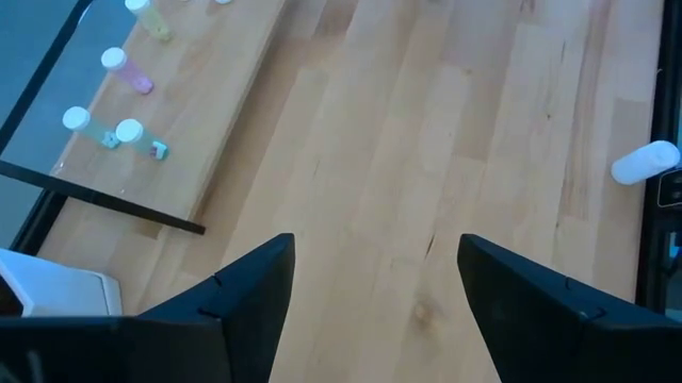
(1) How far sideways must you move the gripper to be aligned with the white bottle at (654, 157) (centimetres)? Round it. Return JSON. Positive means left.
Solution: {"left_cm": -32}
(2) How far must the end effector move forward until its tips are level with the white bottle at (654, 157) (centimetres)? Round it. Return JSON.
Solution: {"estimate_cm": 26}
